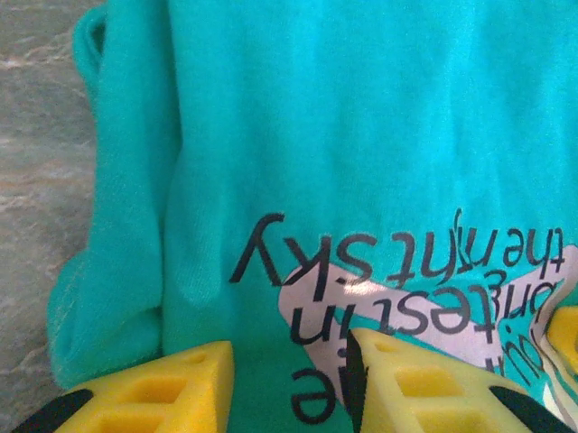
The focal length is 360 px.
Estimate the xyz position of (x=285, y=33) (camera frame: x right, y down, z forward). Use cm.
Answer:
(0.0, -4.7, 9.0)

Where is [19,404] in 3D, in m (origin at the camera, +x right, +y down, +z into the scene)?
(-0.062, 0.044, 0.083)

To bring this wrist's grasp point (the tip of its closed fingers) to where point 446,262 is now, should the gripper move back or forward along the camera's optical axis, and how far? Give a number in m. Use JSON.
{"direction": "forward", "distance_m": 0.019}

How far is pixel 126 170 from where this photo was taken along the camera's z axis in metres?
0.08

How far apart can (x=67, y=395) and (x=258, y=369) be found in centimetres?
4.5

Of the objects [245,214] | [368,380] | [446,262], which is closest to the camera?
[368,380]

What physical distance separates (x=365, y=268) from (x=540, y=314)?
0.283ft

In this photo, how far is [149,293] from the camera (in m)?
0.08

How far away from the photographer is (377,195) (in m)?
0.10

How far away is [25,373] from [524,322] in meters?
0.16

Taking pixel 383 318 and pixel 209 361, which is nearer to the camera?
pixel 209 361

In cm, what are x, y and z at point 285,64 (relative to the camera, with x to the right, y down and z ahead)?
(0.0, -3.9, 9.1)

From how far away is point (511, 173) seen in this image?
0.407ft

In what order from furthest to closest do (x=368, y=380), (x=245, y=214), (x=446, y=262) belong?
(x=446, y=262), (x=245, y=214), (x=368, y=380)

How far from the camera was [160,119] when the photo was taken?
84 mm

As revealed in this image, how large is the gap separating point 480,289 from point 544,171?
0.05 metres

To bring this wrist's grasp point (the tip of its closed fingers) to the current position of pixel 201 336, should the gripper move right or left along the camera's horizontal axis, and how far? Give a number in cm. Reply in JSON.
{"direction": "left", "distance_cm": 2.1}

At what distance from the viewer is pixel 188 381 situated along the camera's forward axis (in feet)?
0.23

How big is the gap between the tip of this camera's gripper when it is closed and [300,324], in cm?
0.7

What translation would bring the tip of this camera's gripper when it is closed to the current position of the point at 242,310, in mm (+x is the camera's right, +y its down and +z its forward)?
(-12, -11, -2)

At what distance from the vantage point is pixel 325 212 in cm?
9.6

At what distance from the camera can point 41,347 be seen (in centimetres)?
8.5

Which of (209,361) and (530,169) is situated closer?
(209,361)

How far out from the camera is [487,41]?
120mm

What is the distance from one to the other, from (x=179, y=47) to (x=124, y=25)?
0.042 feet

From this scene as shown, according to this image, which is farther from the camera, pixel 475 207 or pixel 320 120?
pixel 475 207

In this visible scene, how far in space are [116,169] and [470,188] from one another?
106mm
